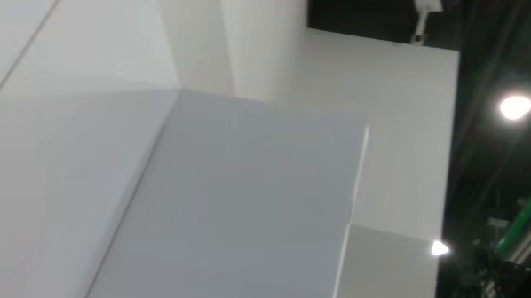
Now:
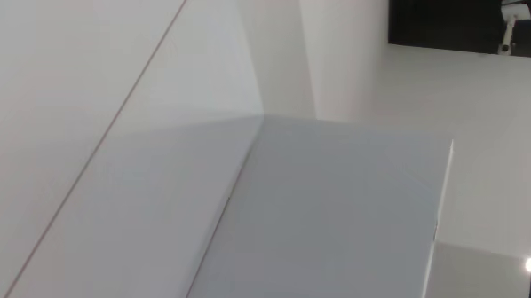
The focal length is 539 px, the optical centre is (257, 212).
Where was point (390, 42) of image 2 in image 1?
[309, 26]
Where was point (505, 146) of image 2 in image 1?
[416, 134]
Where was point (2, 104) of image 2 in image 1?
out of view
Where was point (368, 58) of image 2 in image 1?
[288, 41]
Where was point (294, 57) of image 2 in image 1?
[212, 31]
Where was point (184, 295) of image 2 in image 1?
[90, 279]
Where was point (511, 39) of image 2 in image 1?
[423, 30]
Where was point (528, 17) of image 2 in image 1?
[440, 9]
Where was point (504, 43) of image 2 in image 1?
[417, 33]
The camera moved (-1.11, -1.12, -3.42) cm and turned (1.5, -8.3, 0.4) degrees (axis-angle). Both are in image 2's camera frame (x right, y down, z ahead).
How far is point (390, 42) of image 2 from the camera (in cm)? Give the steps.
In image 1: (309, 26)
Lens distortion: small
Without the rotation = (309, 26) rotated by (-1.5, 8.3, -0.4) degrees = (387, 37)
Shift in y = 37 − 42 = -5 px, too small to triangulate
Estimated depth ≈ 265.6 cm
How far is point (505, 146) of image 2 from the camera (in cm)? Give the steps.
In image 1: (416, 134)
Lens distortion: small
Without the rotation = (416, 134) rotated by (-1.5, 8.3, -0.4) degrees = (504, 143)
Shift in y = 143 − 146 = -3 px, too small to triangulate
Estimated depth ≈ 230.0 cm
